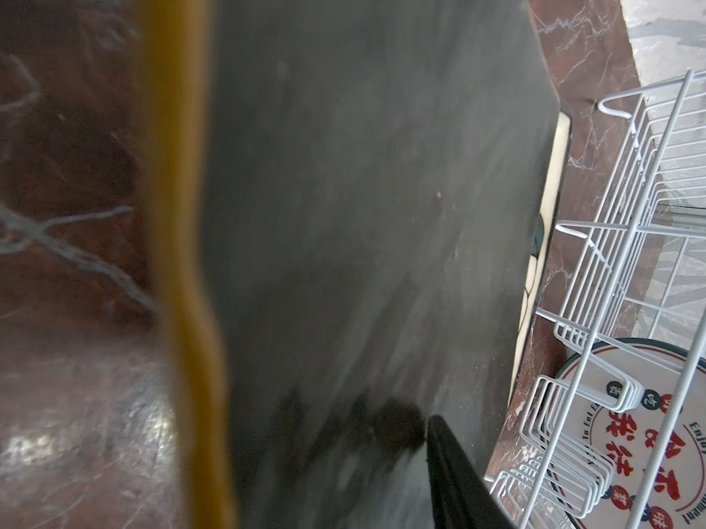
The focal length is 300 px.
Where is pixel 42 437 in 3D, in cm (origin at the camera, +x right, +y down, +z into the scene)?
(-9.1, 4.8, 9.6)

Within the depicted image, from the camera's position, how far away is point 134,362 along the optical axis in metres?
0.10

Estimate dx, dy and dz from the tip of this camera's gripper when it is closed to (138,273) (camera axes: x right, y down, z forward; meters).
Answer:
(-0.074, -0.048, 0.005)

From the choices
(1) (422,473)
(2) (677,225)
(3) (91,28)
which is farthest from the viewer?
(2) (677,225)

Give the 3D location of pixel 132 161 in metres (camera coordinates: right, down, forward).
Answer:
(-0.063, -0.028, 0.092)

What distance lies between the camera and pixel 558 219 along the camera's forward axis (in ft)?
0.87

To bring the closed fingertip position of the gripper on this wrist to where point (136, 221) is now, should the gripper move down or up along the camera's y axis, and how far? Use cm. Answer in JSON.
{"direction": "up", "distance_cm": 6.3}

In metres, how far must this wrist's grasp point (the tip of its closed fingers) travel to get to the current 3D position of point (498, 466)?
0.31

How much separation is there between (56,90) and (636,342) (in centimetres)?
44.3

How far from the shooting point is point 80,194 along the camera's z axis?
8.8 centimetres

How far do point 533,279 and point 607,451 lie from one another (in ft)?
0.78

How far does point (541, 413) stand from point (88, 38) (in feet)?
1.55

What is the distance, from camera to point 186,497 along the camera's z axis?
0.405ft

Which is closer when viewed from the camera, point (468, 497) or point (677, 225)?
point (468, 497)

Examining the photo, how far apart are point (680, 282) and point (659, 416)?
624 millimetres

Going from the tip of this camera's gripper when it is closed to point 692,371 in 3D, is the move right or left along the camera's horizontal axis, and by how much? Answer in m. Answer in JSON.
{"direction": "right", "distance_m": 0.189}

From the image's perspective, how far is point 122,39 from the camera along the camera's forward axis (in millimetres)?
85

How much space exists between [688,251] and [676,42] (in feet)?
1.99

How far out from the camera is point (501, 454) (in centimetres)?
31.2

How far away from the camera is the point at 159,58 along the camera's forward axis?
0.287ft

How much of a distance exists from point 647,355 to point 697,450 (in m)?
0.08

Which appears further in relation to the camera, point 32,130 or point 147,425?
point 147,425

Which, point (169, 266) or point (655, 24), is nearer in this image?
point (169, 266)

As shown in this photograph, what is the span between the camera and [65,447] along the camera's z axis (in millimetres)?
100

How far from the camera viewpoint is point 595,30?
22.4cm

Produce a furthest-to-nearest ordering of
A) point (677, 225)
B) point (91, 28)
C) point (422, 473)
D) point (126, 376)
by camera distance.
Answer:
1. point (677, 225)
2. point (422, 473)
3. point (126, 376)
4. point (91, 28)

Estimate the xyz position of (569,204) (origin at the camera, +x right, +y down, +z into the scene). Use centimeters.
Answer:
(21.2, -5.5, 27.1)
